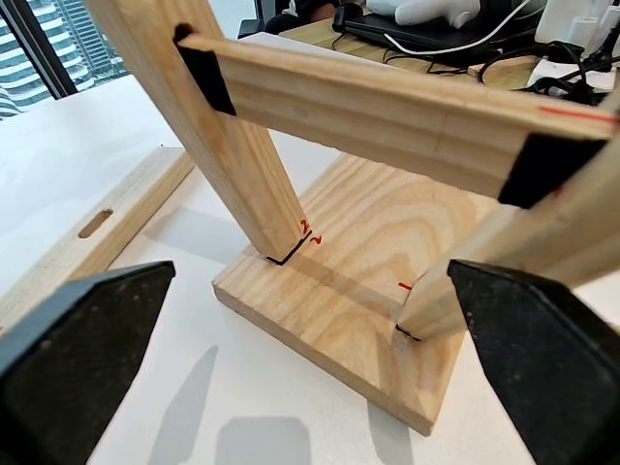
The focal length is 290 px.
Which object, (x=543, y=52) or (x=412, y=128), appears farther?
(x=543, y=52)

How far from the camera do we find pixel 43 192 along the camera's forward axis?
28.5 cm

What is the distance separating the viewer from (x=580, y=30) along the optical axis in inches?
15.29

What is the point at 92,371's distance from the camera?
6.0 cm

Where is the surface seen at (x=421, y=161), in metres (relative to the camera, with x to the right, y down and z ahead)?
(0.032, -0.025, 0.083)

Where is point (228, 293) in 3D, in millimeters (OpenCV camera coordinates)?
(-50, 26, 179)

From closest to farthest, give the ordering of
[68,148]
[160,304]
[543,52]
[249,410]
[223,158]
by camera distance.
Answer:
[160,304]
[223,158]
[249,410]
[68,148]
[543,52]

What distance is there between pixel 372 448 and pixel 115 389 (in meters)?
0.125

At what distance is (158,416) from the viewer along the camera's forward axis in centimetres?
15.7

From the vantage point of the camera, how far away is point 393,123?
78mm

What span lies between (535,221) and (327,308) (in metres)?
0.108

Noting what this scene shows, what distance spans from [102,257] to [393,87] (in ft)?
0.727

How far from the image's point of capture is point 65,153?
327mm

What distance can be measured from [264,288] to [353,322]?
2.20 inches

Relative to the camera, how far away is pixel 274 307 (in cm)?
16.7

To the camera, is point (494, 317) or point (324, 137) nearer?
point (494, 317)

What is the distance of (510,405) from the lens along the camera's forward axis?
0.066m
